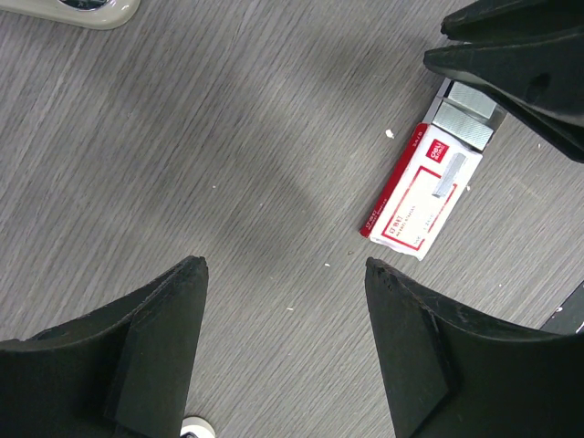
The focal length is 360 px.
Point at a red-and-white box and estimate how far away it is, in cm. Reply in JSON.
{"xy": [436, 166], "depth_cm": 18.9}
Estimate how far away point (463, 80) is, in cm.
15.3
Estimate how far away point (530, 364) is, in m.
0.048
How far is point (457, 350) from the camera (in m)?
0.068
